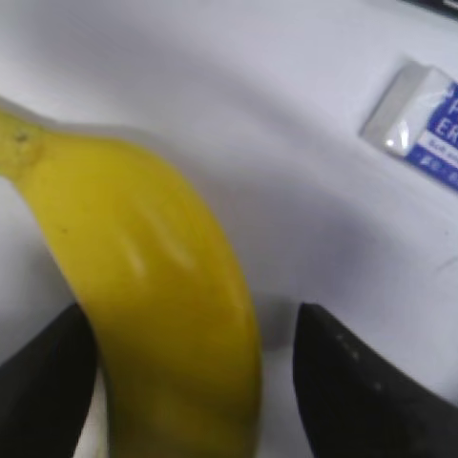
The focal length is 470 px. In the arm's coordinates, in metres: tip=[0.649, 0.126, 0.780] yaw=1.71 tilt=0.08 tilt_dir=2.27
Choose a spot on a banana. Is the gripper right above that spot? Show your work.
Banana: pixel (143, 286)
Spot straight below the gripper: (190, 335)
Offset right in the picture ≈ -0.011 m
Offset up in the picture ≈ 0.022 m
Picture right, in the arm's axes = (cos(yaw), sin(yaw)) = (cos(1.71), sin(1.71)) = (-0.139, 0.990)
Picture up, in the arm's axes = (-sin(yaw), cos(yaw)) = (-0.990, -0.139)
Move = offset right × picture right + offset up × picture up = -0.011 × (-0.139, 0.990) + 0.022 × (-0.990, -0.139) = (-0.020, -0.014) m
New position = tip + move = (0.649, 0.126) + (-0.020, -0.014) = (0.629, 0.112) m
Length of the move = √((-0.020)² + (-0.014)²) = 0.024 m
Lined up (within 0.02 m)? 0.024 ≥ 0.02, so no
